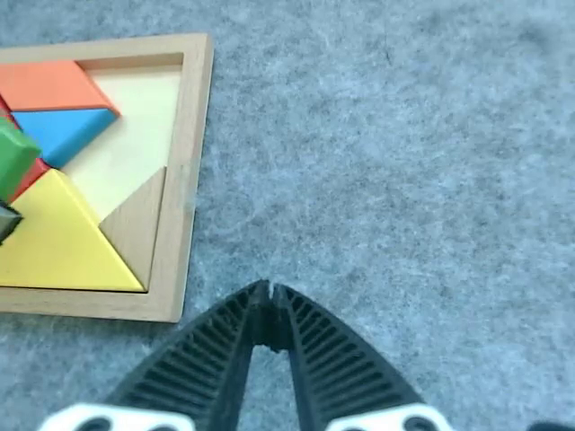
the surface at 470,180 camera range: 145 mm
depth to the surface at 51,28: 200 mm
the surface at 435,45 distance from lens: 162 mm
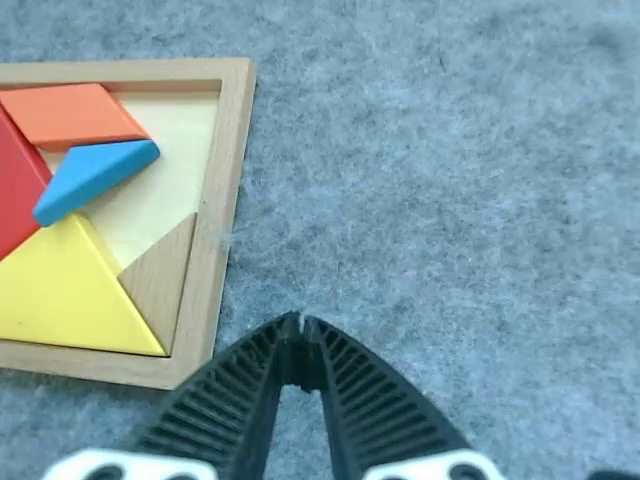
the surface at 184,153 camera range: 169 mm
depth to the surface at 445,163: 152 mm
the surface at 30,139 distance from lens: 173 mm
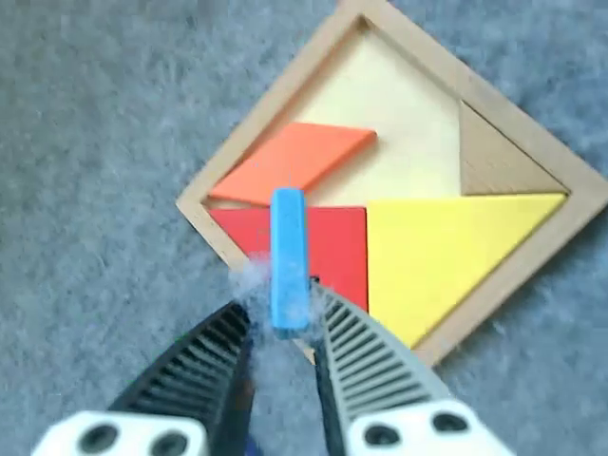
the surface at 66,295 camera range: 217 mm
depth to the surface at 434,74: 158 mm
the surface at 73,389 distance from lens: 213 mm
